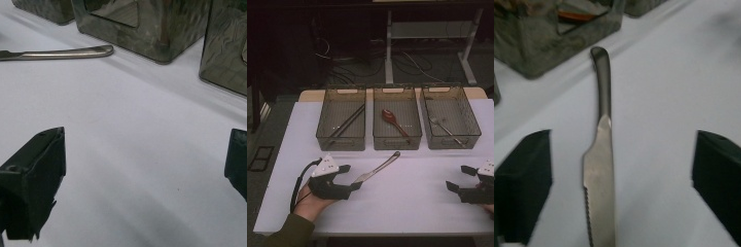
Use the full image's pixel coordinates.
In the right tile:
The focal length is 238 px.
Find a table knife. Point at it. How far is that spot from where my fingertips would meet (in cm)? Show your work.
Where the fingertips would meet: at (622, 146), depth ≈ 11.4 cm
Table knife: at (600, 164), depth ≈ 16.7 cm
Ahead = object depth - fingertip depth = 16.7 - 11.4 = 5.3 cm
Right of the fingertips ≈ -1.1 cm
Down from the fingertips ≈ 1.6 cm
Total distance = √(ahead² + right² + down²) = √(5.3² + (-1.1)² + 1.6²) = 5.6 cm
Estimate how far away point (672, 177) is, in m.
0.17
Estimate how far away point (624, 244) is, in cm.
13.5
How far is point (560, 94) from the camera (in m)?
0.21
